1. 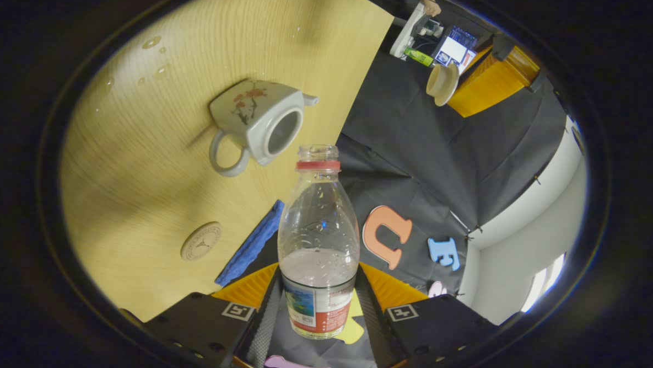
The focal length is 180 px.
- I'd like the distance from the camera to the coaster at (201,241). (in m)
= 0.305
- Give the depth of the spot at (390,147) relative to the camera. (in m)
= 1.071
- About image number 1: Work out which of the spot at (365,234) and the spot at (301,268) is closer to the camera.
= spot at (301,268)
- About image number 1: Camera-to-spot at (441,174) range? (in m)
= 1.039
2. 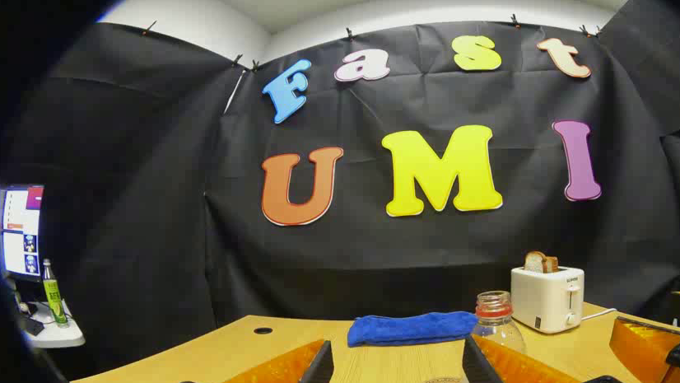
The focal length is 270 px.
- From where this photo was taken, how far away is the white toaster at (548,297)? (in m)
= 0.346
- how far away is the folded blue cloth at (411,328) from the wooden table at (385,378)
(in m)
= 0.204
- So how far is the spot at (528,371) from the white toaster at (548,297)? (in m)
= 0.444
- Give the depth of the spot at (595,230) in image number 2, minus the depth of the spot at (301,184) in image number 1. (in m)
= 0.374
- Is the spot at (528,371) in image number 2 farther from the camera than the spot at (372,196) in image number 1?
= no
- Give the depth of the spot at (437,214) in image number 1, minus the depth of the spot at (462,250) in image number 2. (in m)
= 0.479
